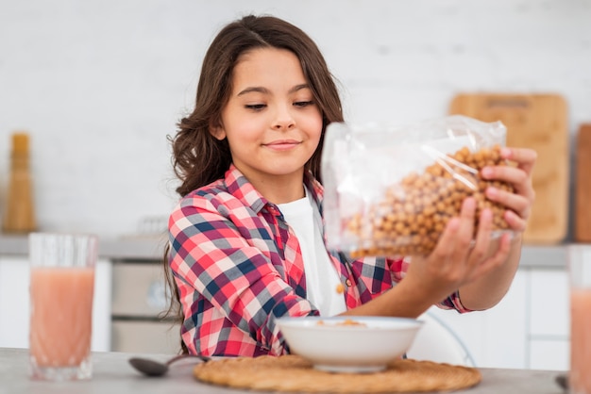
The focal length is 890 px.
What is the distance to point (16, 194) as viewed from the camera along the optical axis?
123 inches

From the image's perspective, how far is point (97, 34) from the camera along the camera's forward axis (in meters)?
3.24

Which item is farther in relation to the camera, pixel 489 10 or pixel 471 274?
pixel 489 10

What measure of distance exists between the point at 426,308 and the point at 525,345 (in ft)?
4.89

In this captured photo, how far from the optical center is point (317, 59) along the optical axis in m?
1.55

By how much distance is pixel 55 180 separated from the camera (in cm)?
325

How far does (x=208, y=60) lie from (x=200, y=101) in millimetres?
74

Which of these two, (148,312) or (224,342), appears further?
(148,312)

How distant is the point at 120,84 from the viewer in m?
3.22

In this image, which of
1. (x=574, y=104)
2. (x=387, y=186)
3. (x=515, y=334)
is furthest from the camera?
(x=574, y=104)

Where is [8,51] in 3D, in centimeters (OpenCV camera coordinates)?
(-105, -54, 327)

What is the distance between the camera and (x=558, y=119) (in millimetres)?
2914

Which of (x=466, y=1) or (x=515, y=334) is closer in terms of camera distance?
(x=515, y=334)

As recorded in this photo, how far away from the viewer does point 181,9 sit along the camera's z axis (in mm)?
3191

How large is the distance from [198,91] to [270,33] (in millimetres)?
177

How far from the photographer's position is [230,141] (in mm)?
1534

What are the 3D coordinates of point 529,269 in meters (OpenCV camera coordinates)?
(0.67, 0.21, 2.53)

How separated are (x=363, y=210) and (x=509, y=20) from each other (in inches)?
90.6

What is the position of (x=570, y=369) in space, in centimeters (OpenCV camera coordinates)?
(25, 16, 81)

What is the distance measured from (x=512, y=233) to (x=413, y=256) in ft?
0.38

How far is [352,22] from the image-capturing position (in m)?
3.12

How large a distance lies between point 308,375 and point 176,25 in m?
2.47

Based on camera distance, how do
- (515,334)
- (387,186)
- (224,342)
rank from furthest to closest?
(515,334) → (224,342) → (387,186)
